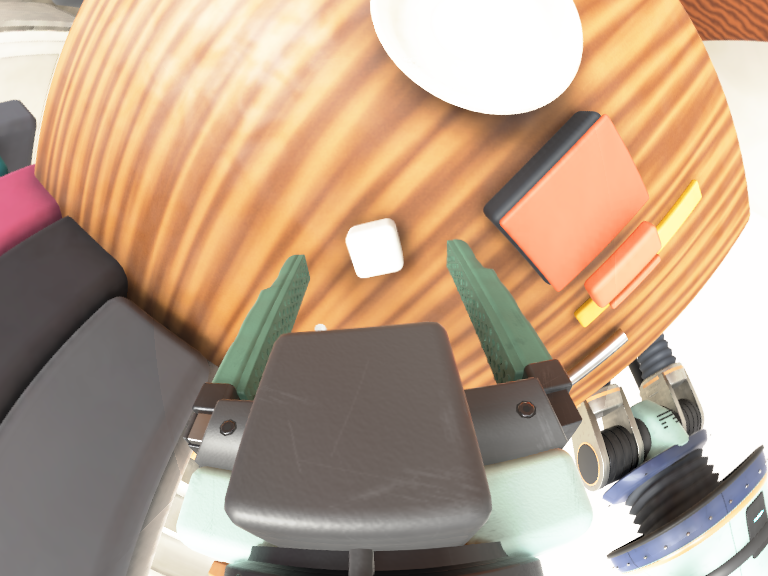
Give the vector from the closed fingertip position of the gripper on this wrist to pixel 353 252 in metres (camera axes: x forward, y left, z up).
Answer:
(0.001, 0.013, 0.004)

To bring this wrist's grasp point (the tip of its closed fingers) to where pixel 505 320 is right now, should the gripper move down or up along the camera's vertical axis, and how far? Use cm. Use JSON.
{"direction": "down", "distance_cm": 2.8}

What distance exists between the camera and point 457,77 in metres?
0.126

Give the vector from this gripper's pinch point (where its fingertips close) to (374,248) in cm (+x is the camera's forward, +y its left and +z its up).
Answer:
(0.0, 0.1, 0.6)

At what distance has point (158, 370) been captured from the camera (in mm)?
172

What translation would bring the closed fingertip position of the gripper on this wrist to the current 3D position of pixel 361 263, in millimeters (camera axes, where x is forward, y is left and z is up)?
(4, 9, -2)

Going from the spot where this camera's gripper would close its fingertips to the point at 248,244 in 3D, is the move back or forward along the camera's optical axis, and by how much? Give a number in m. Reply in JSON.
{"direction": "forward", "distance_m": 0.022}

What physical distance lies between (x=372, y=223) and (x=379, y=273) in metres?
0.030

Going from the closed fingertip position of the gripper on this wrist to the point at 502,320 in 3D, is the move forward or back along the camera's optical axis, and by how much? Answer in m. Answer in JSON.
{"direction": "back", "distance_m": 0.071}

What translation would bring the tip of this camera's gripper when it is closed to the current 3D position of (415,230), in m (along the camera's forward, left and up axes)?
(0.016, -0.024, 0.020)

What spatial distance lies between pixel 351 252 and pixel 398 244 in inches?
1.09

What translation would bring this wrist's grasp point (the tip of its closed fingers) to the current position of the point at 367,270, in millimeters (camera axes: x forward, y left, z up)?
(7, 6, -6)

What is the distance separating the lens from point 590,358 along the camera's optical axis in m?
0.233

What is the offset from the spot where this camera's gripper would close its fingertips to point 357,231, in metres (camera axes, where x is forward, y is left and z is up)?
(0.000, 0.011, 0.016)

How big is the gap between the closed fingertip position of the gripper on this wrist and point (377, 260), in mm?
3

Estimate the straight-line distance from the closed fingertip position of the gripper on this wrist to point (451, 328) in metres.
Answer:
0.093

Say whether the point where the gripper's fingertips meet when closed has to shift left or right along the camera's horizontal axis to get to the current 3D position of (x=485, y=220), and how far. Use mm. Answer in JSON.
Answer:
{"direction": "right", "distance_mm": 70}

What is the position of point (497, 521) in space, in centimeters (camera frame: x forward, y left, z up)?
(3.5, -1.9, -3.9)

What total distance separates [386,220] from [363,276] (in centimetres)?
3.6

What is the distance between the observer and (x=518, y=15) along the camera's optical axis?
103 mm
